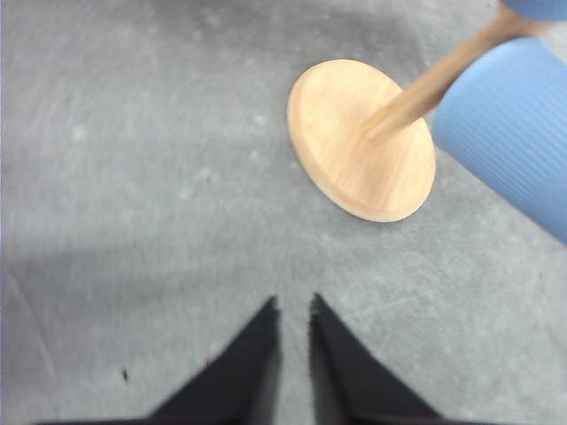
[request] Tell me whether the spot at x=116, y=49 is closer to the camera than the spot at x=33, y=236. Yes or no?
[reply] no
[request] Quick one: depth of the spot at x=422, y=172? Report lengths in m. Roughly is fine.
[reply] 0.36
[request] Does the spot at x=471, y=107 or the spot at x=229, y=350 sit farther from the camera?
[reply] spot at x=471, y=107
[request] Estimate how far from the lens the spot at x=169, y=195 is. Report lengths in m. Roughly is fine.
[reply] 0.26
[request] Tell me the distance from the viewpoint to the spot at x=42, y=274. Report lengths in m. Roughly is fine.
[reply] 0.21
